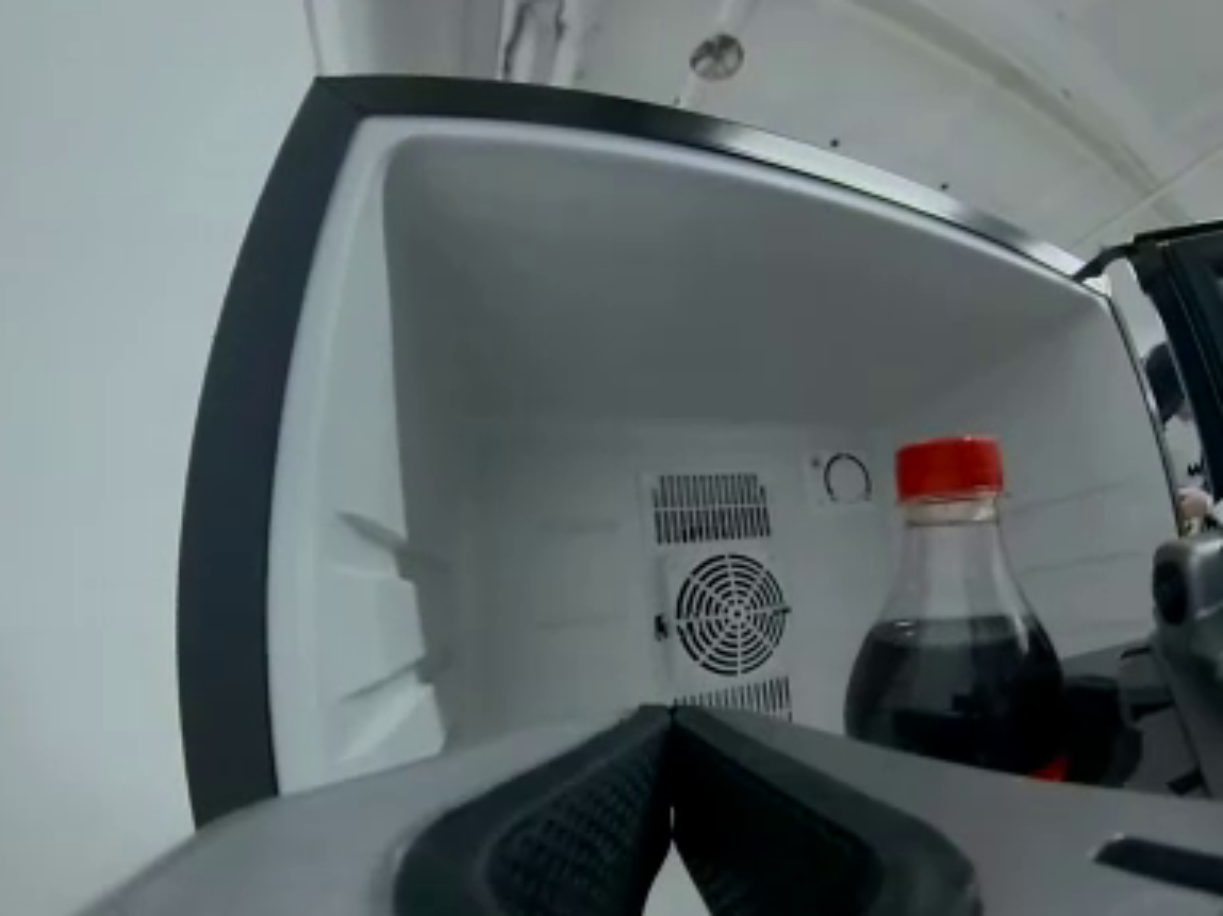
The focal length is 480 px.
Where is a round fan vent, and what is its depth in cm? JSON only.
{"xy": [732, 608], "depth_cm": 31.2}
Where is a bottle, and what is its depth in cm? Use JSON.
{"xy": [959, 671], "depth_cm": 12.2}
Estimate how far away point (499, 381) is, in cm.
25.3
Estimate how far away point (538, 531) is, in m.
0.293
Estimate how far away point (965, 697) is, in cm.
12.0
